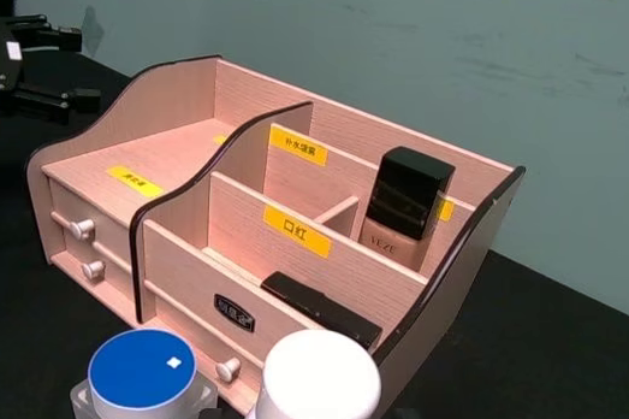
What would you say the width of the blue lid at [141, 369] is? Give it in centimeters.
Something like 5 centimeters.

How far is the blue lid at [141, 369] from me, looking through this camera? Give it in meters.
Depth: 0.24 meters.

